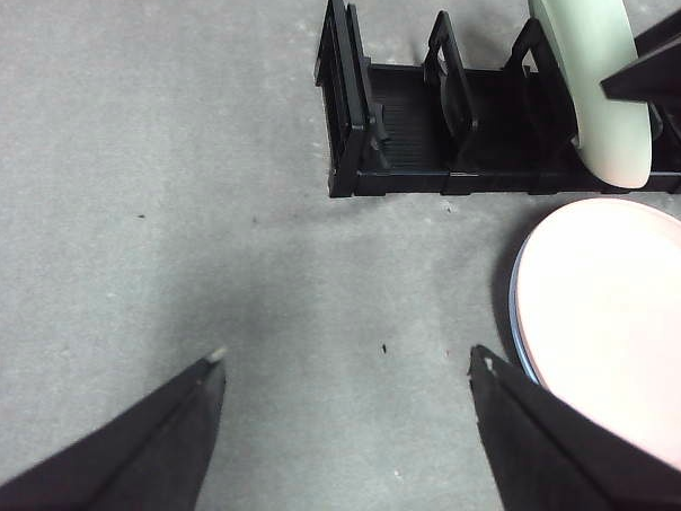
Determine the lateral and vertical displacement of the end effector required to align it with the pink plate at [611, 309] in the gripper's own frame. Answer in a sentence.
The gripper should go 189 millimeters to the right and 106 millimeters down.
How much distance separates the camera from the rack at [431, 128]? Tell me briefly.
Looks like 415 millimeters.
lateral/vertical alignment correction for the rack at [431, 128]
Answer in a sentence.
The offset is 65 millimeters to the right and 12 millimeters up.
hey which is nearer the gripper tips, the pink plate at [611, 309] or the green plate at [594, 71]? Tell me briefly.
It would be the green plate.
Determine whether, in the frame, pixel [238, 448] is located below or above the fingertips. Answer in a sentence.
In the frame, pixel [238, 448] is below the fingertips.
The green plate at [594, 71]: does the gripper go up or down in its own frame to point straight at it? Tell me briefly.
Shift up.
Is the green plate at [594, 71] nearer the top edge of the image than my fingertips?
Yes.
